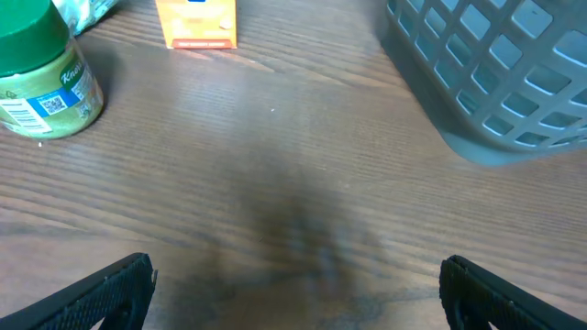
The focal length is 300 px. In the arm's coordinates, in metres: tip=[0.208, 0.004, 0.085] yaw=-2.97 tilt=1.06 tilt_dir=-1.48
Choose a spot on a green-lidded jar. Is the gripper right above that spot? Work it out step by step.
Green-lidded jar: at (42, 78)
Spot straight below the gripper: (271, 314)
Error right in the image ≈ -0.150 m
Error up in the image ≈ 0.118 m
Image right, in the arm's axes = (cos(yaw), sin(yaw)) = (cos(-2.97), sin(-2.97)) = (-0.985, -0.171)
Image up, in the arm's axes = (-sin(yaw), cos(yaw)) = (0.171, -0.985)
Move = error right × image right + error up × image up = -0.150 × (-0.985, -0.171) + 0.118 × (0.171, -0.985) = (0.168, -0.091) m
Goal = tip + move = (0.208, 0.004) + (0.168, -0.091) = (0.376, -0.087) m
Distance to move = √(0.168² + (-0.091)²) = 0.191 m
Lined up (within 0.02 m)? 0.191 ≥ 0.02, so no
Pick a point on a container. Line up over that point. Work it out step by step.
Container: at (496, 82)
Spot straight below the gripper: (271, 314)
Error right in the image ≈ 0.136 m
Error up in the image ≈ 0.130 m
Image right, in the arm's axes = (cos(yaw), sin(yaw)) = (cos(-2.97), sin(-2.97)) = (-0.985, -0.171)
Image up, in the arm's axes = (-sin(yaw), cos(yaw)) = (0.171, -0.985)
Move = error right × image right + error up × image up = 0.136 × (-0.985, -0.171) + 0.130 × (0.171, -0.985) = (-0.112, -0.151) m
Goal = tip + move = (0.208, 0.004) + (-0.112, -0.151) = (0.096, -0.147) m
Distance to move = √((-0.112)² + (-0.151)²) = 0.188 m
Lined up already (within 0.02 m)? 0.188 ≥ 0.02, so no
